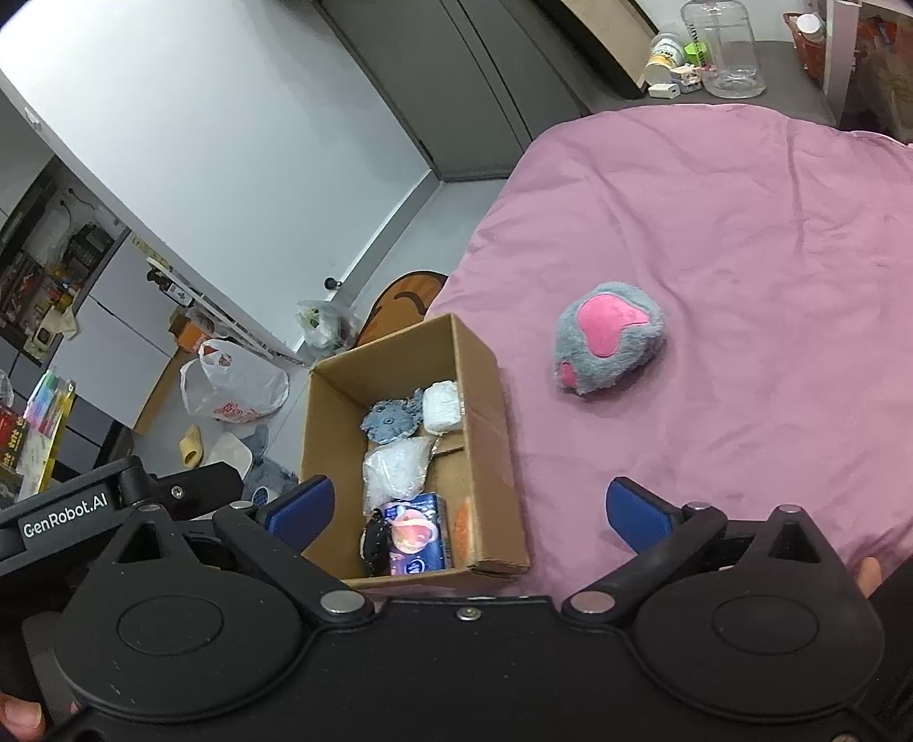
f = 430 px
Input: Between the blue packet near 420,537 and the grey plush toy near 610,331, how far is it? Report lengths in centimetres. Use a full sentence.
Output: Measured in 3D, the distance from the grey plush toy near 610,331 to the blue packet near 420,537 is 21.3 centimetres.
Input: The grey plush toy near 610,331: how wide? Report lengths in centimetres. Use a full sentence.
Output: The estimated width of the grey plush toy near 610,331 is 6.3 centimetres.
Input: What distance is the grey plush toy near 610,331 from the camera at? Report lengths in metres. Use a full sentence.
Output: From where the picture was taken, the grey plush toy near 610,331 is about 0.292 metres away.
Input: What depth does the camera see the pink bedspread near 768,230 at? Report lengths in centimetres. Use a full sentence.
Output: The camera sees the pink bedspread near 768,230 at a depth of 32.0 centimetres.
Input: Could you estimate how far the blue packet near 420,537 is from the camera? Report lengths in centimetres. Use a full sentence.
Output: From the lens, the blue packet near 420,537 is about 31.8 centimetres away.
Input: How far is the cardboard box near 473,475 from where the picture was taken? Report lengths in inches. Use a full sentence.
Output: From where the picture was taken, the cardboard box near 473,475 is about 10.1 inches away.
